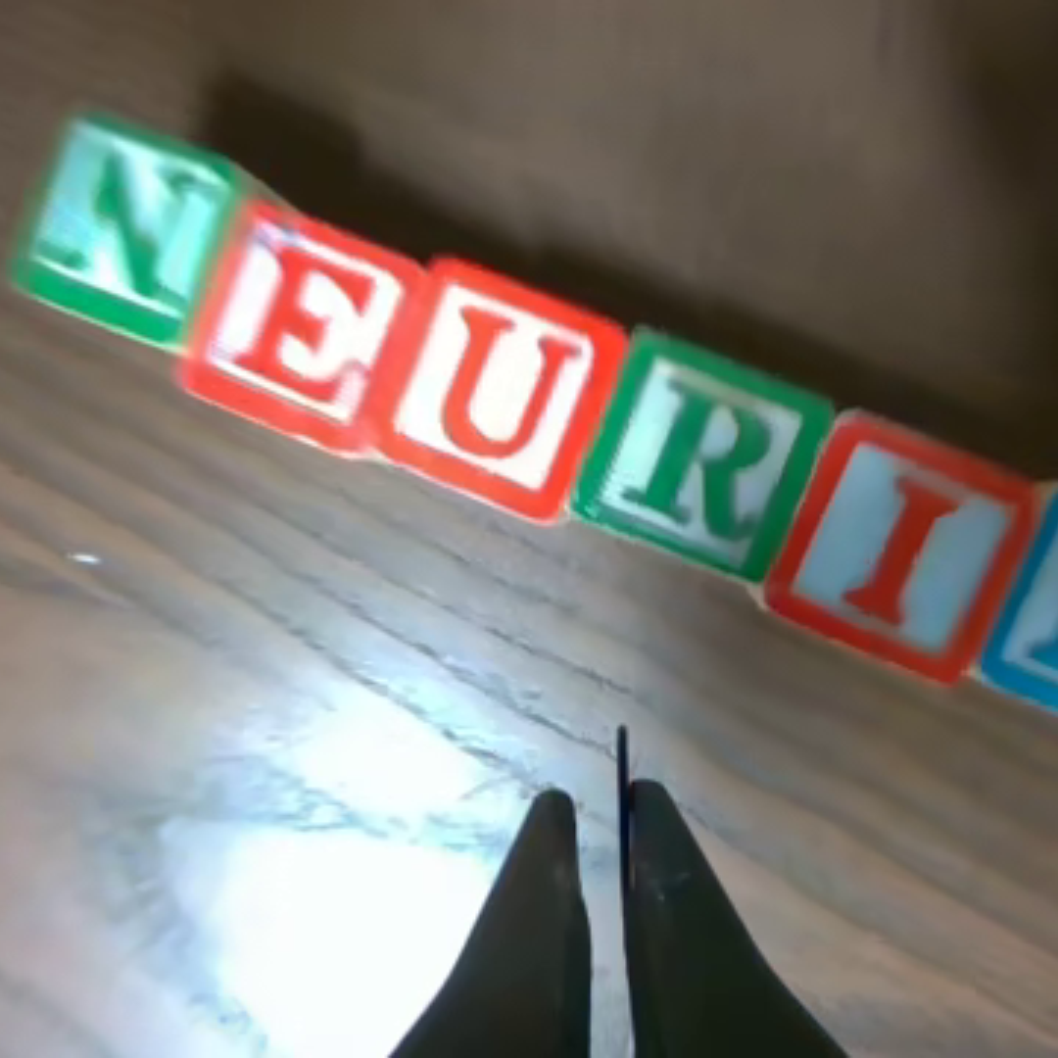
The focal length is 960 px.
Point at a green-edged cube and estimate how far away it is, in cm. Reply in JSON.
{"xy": [695, 471], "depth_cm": 13.4}
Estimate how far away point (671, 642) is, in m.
0.17
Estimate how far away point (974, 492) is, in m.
0.13
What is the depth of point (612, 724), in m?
0.17
